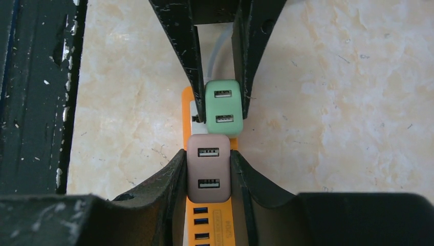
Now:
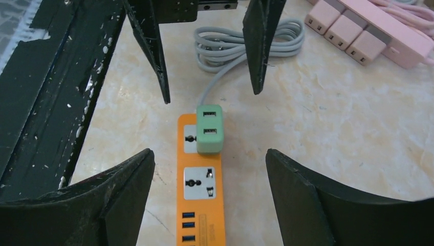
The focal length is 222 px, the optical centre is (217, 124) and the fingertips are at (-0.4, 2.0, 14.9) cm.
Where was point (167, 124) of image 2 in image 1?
[169, 94]
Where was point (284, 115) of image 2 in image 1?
[314, 71]
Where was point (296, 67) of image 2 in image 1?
[330, 2]
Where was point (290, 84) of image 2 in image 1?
[323, 27]
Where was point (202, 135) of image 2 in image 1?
[214, 124]
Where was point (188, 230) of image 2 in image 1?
[200, 227]
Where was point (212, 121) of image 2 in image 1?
[227, 103]
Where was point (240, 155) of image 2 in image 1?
[260, 126]
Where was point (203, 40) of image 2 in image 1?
out of view
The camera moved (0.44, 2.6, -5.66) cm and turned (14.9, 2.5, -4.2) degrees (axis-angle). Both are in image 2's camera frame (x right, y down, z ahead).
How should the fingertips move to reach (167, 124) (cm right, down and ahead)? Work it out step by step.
In image 1: (169, 94)
Lens distortion: small
Without the rotation = (169, 94) rotated by (-14.9, -2.5, 4.2) degrees = (159, 148)
Shift in y = 148 − 124 = 24 px
Pixels from centre = 148 − 124 = 24 px
Depth = (focal length × move down − pixels from centre × move ahead) ÷ shift = (222 × 2.6 − 24 × (-5.66)) ÷ 24 = (577.2 − (-135.84)) ÷ 24 = 713.04 ÷ 24 = 29.7 cm
Right of the camera = (x − centre x) × depth ÷ focal length = (167 − 217) × 29.7 ÷ 222 = -6.7 cm
Down from the camera = (y − centre y) × depth ÷ focal length = (124 − 124) × 29.7 ÷ 222 = 0.0 cm
From the fingertips = (right, down, depth) − fingertips = (-6.7, 0.0, 29.7) − (-0.4, 2.0, 14.9) = (-6.3, -2.0, 14.8) cm
Between the fingers? no
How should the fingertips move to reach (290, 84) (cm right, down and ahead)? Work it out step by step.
In image 1: (323, 27)
Lens distortion: small
Without the rotation = (323, 27) rotated by (-14.9, -2.5, 4.2) degrees = (309, 98)
Shift in x = 309 − 290 = 19 px
Pixels from centre = 309 − 217 = 92 px
Depth = (focal length × move right − pixels from centre × move ahead) ÷ shift = (222 × 0.44 − 92 × (-5.66)) ÷ 19 = (97.68 − (-520.72)) ÷ 19 = 618.4 ÷ 19 = 32.5 cm
Right of the camera ≈ 10.9 cm
Down from the camera ≈ -5.8 cm
From the fingertips = (right, down, depth) − fingertips = (10.9, -5.8, 32.5) − (-0.4, 2.0, 14.9) = (11.3, -7.8, 17.6) cm
Between the fingers? no
